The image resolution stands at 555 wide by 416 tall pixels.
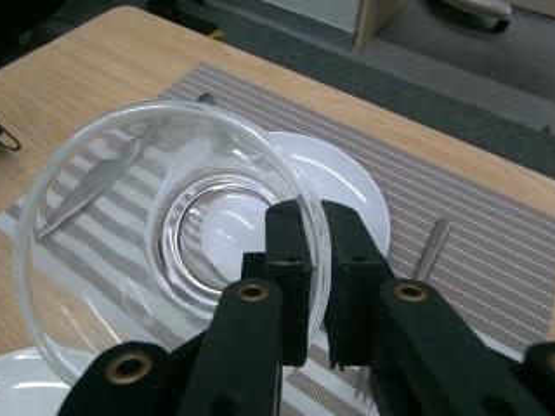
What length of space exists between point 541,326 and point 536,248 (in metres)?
0.075

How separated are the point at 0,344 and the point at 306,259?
0.991ft

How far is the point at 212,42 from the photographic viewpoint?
1.676 feet

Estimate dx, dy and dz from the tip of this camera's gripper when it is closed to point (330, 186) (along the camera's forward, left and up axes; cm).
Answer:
(24.9, -4.3, 2.7)

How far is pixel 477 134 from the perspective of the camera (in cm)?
125.1

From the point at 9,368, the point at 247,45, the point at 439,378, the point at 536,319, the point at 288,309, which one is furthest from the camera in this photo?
the point at 247,45

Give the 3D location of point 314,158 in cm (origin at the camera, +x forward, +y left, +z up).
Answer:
(37.5, -3.7, 4.9)

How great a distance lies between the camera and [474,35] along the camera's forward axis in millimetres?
1604

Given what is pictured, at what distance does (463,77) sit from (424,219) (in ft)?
4.347

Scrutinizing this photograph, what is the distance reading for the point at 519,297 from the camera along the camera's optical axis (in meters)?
0.310

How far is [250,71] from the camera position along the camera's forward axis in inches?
18.73

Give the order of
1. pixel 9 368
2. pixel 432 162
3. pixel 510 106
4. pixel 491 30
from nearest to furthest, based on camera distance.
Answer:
pixel 9 368, pixel 432 162, pixel 510 106, pixel 491 30

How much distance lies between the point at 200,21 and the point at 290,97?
136.0cm

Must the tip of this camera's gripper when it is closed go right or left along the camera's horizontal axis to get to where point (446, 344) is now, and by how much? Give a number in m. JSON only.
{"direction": "right", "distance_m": 0.018}

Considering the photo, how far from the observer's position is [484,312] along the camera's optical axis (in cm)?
30.1

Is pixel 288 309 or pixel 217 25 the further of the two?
pixel 217 25

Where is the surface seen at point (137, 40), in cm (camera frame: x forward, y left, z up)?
(50.9, 19.0, 22.8)

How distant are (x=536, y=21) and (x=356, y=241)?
2135 mm

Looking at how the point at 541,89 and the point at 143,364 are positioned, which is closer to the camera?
the point at 143,364

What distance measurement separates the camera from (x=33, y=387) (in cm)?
25.1

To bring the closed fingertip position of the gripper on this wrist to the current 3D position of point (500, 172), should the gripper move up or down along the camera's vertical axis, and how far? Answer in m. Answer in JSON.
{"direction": "up", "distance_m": 0.043}

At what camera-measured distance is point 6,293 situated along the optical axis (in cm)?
29.9

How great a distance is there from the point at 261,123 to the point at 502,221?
261 mm

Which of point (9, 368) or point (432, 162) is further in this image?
point (432, 162)

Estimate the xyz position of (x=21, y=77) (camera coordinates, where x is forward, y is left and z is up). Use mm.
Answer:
(457, 315, 161)

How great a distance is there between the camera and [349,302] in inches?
3.14

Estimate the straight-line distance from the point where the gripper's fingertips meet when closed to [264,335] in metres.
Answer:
0.054
